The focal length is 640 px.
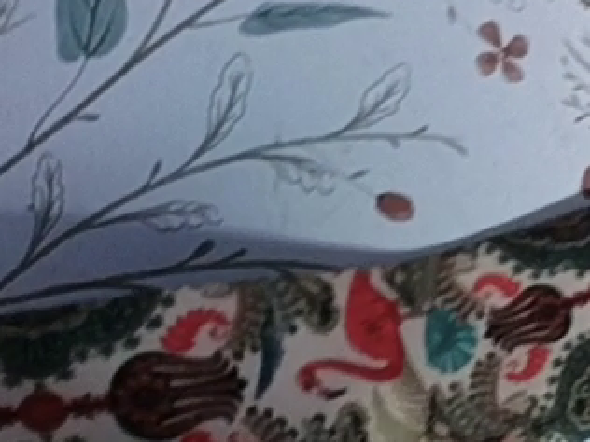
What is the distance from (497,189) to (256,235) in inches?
2.02

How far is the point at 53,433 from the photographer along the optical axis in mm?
91

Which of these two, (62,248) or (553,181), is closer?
(62,248)

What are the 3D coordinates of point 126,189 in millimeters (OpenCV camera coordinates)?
(-29, -6, 109)

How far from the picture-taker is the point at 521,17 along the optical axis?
0.130 meters

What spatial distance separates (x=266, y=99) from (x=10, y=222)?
5.1 cm

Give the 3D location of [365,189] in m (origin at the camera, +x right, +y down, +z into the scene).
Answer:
(0.013, -0.006, 0.120)

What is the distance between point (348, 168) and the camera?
0.390 feet

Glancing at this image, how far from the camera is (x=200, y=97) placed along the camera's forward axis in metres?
0.112

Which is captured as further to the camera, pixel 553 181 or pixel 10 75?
pixel 553 181

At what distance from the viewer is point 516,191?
128 millimetres

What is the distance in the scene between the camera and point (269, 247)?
0.377 ft

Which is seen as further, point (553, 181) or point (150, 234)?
point (553, 181)

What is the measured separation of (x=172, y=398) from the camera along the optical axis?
0.097 metres

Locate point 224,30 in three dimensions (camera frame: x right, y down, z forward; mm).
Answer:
(-13, -35, 113)

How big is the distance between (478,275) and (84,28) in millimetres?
86

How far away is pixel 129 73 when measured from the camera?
10.9 centimetres

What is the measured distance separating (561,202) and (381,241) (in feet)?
0.144

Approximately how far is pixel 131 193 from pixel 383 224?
0.047m

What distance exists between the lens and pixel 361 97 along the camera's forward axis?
120 mm
